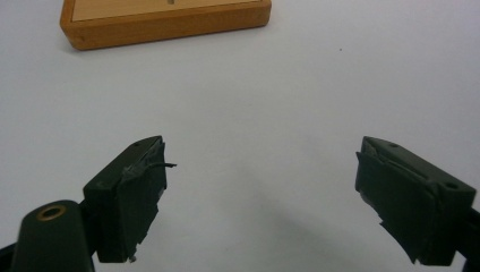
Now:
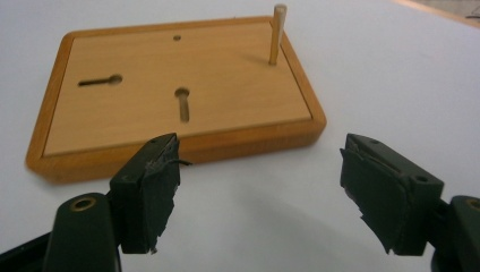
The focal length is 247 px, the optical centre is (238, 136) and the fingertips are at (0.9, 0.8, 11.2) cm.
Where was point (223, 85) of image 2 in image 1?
out of view
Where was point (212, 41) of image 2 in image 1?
out of view
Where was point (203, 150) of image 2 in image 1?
[184, 19]
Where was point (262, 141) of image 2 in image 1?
[225, 14]
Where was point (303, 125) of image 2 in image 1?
[255, 3]
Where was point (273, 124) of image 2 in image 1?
[233, 3]
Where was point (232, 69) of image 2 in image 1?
out of view
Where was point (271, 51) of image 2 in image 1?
out of view
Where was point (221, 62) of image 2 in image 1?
out of view
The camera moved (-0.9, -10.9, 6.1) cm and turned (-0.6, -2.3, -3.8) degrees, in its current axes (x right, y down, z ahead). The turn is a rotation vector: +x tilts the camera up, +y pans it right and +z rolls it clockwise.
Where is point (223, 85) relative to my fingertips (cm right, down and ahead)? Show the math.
Same point in image 1: out of view, so can't triangulate
Estimated depth ~ 16.2 cm
Right of the camera = (x - centre x) * depth / focal length = (223 - 238) * 16.2 / 247 = -1.0 cm
Down from the camera = (y - centre y) * depth / focal length = (85 - 136) * 16.2 / 247 = -3.3 cm
Offset = (right, down, depth) - fingertips = (-1.0, -3.3, 16.2) - (0.9, 0.8, 11.2) = (-1.9, -4.1, 5.0) cm
Would the fingertips close on that exact spot? no
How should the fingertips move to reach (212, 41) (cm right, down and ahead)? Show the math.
Same point in image 1: out of view, so can't triangulate
Estimated depth ~ 18.5 cm
Right of the camera = (x - centre x) * depth / focal length = (212 - 238) * 18.5 / 247 = -1.9 cm
Down from the camera = (y - centre y) * depth / focal length = (41 - 136) * 18.5 / 247 = -7.1 cm
Offset = (right, down, depth) - fingertips = (-1.9, -7.1, 18.5) - (0.9, 0.8, 11.2) = (-2.8, -7.9, 7.3) cm
Would the fingertips close on that exact spot? no
